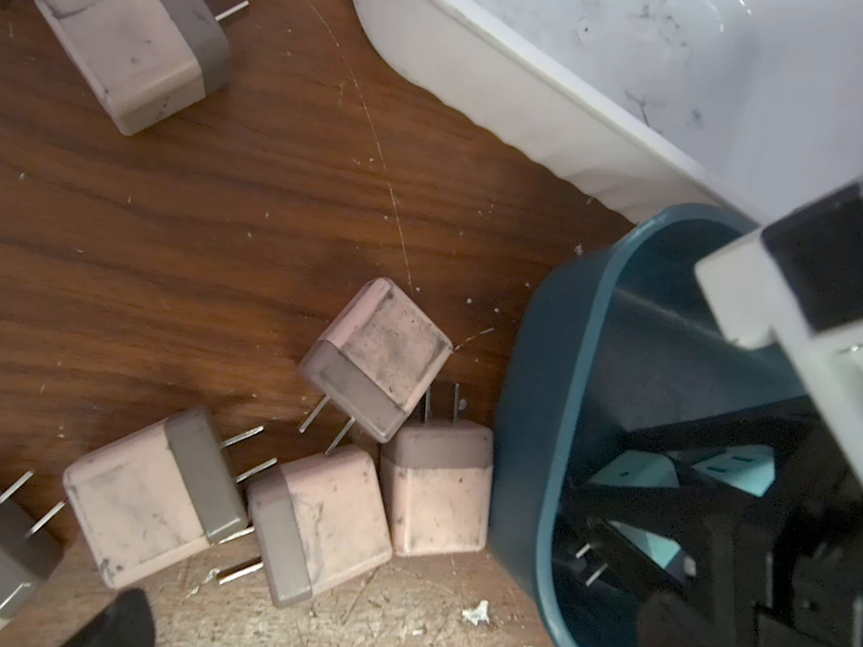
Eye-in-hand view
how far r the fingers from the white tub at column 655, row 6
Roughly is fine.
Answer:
29 cm.
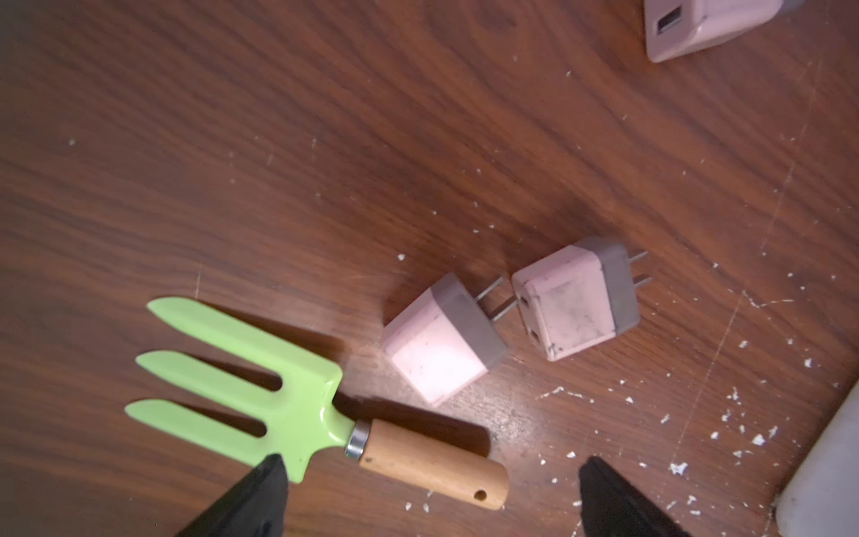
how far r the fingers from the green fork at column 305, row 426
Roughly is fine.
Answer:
8 cm.
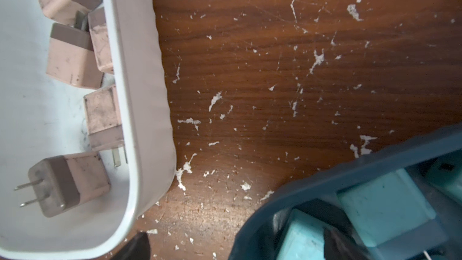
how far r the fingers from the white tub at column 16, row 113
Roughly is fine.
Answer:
23 cm.
